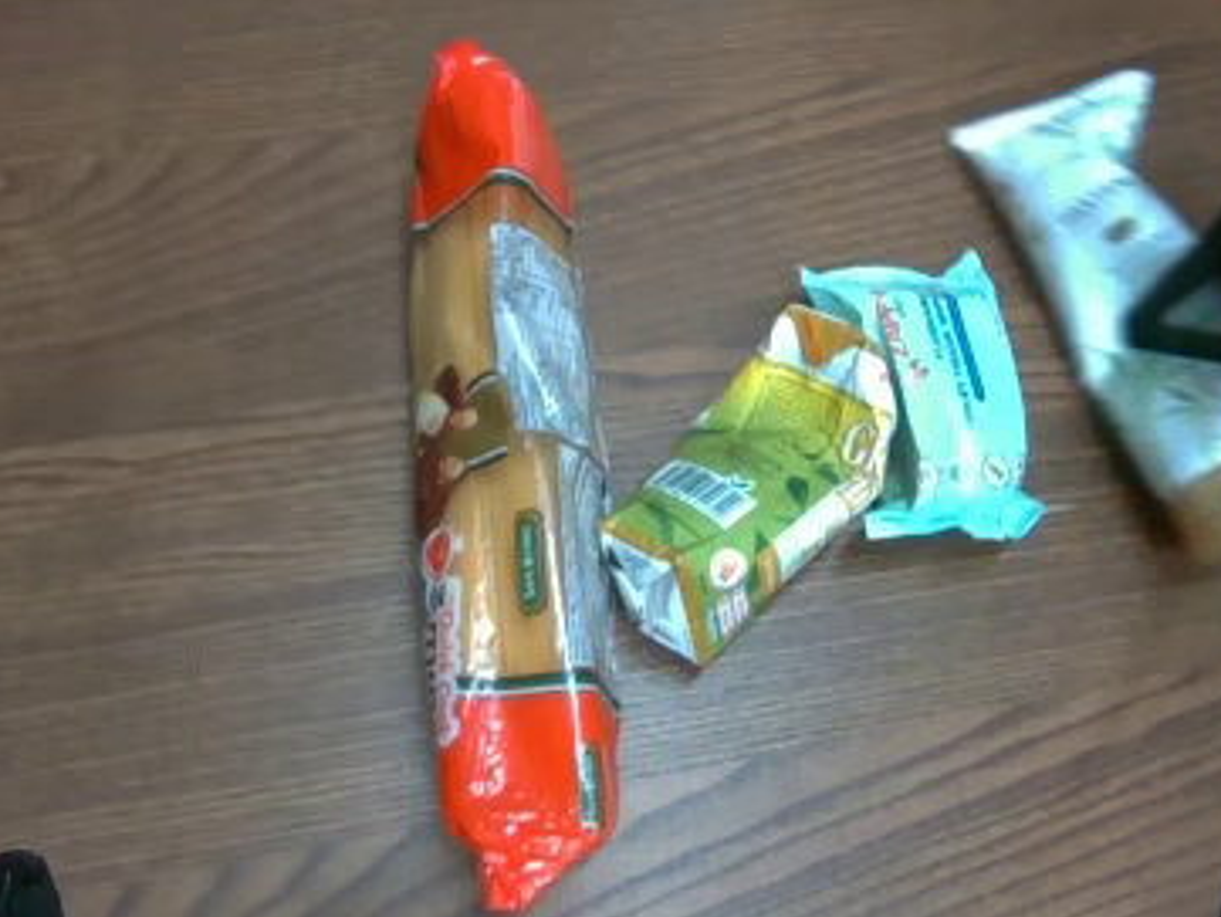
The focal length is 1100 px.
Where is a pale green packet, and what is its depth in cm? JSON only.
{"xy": [928, 316], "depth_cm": 41.2}
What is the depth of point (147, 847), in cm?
36.4
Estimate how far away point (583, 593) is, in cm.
34.8
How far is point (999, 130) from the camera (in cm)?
46.5
